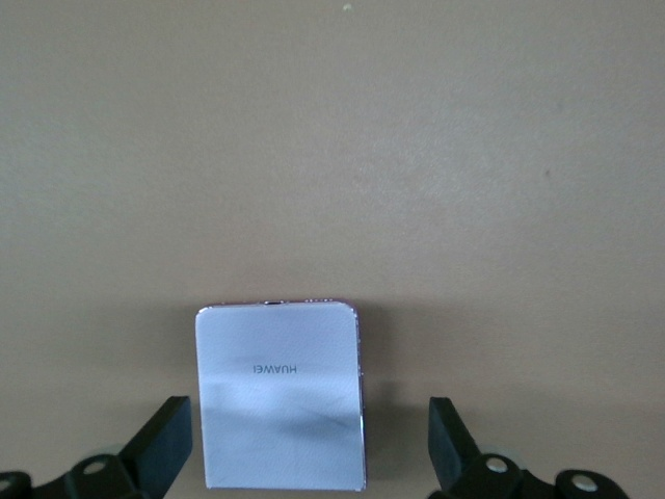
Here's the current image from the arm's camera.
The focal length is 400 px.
(1) What distance separates the spot at (87, 163) from the camera?
Solution: 198 mm
(2) So how far away from us is the spot at (170, 55) in this picture?
Solution: 195 mm
(3) distance from camera to the spot at (316, 23)?
Solution: 190 mm
(4) Estimate depth: the spot at (484, 90).
Solution: 186 mm
(5) How far into the scene is the spot at (452, 313), counting from the camera?
Solution: 189 mm
(6) Let me know the depth of the spot at (319, 123).
Solution: 191 mm
(7) The spot at (314, 17) is how far from the camera?
Solution: 190 mm
(8) If I drew a straight line from the spot at (484, 90) to the spot at (316, 23), how long would it be?
Solution: 85 mm
